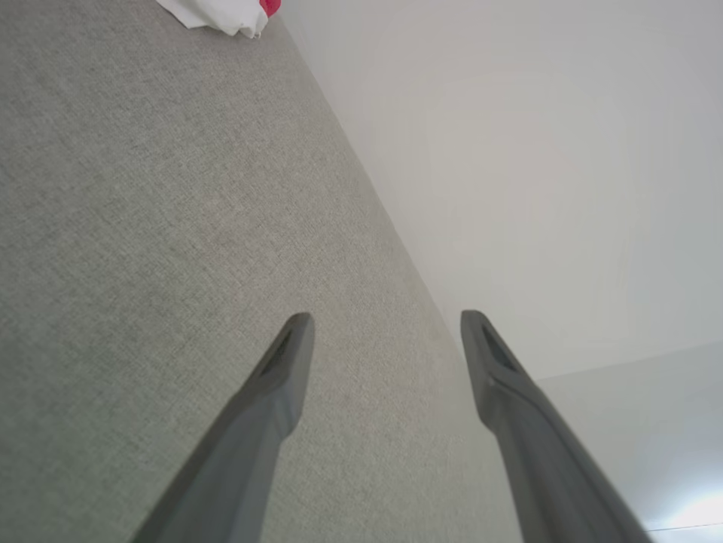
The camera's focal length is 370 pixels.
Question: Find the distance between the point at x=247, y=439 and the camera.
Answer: It's about 6.9 centimetres away.

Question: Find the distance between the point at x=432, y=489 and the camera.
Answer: It's about 30.8 centimetres away.

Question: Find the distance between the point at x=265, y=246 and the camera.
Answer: It's about 22.6 centimetres away.

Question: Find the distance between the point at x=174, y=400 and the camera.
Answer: It's about 16.3 centimetres away.

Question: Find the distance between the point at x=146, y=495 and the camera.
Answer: It's about 14.7 centimetres away.

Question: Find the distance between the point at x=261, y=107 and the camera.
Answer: It's about 26.9 centimetres away.

